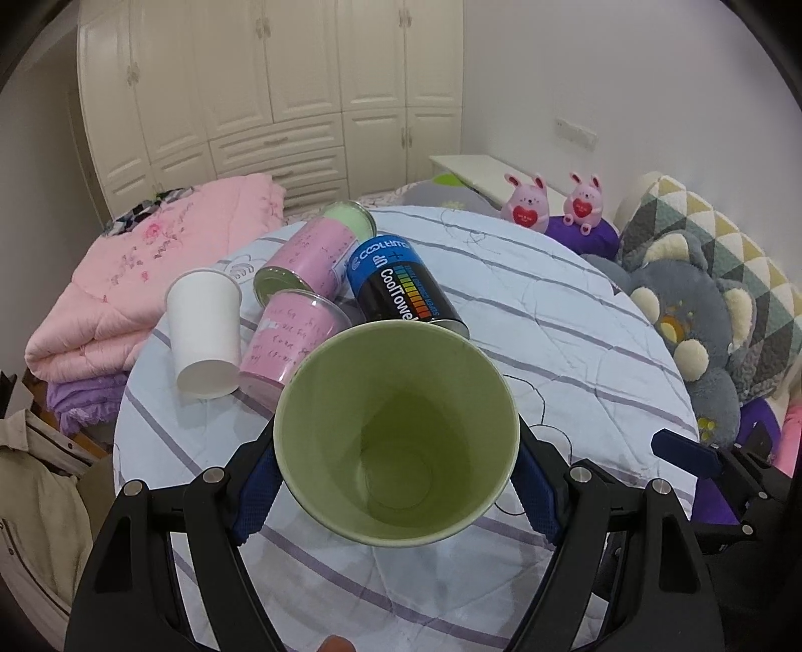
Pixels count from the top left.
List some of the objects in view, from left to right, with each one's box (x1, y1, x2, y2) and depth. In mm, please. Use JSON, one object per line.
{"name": "white paper cup", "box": [166, 269, 242, 399], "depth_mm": 198}
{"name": "pink cylindrical container", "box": [240, 289, 351, 412], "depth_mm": 190}
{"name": "pink cylindrical container", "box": [254, 202, 376, 306], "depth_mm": 235}
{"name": "black and blue can", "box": [347, 234, 469, 339], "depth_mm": 211}
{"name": "pink rabbit figurine", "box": [500, 174, 549, 233], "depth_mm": 586}
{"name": "pink rabbit figurine", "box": [563, 173, 603, 236], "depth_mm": 659}

